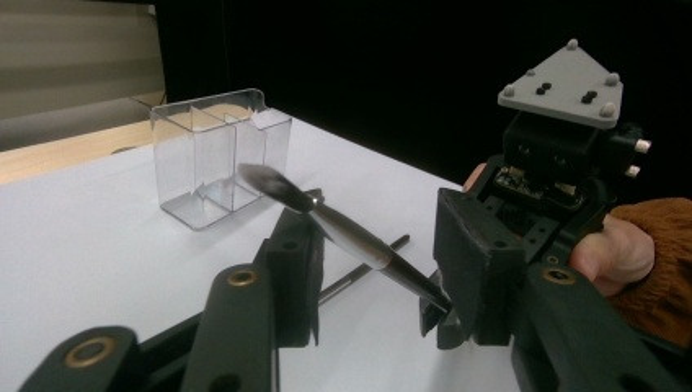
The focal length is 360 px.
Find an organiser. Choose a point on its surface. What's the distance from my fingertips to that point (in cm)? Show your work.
Where the fingertips would meet: at (376, 220), depth ≈ 11.4 cm
Organiser: at (216, 154), depth ≈ 30.4 cm
Forward = object depth − fingertip depth = 30.4 − 11.4 = 19.0 cm
Right of the fingertips ≈ -12.1 cm
Down from the fingertips ≈ -4.4 cm
Straight-line distance = √(forward² + right² + down²) = √(19.0² + (-12.1)² + (-4.4)²) = 23.0 cm
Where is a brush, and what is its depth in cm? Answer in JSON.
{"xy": [359, 240], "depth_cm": 8.5}
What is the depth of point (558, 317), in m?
0.06
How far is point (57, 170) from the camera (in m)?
0.36
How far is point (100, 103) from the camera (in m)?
1.40
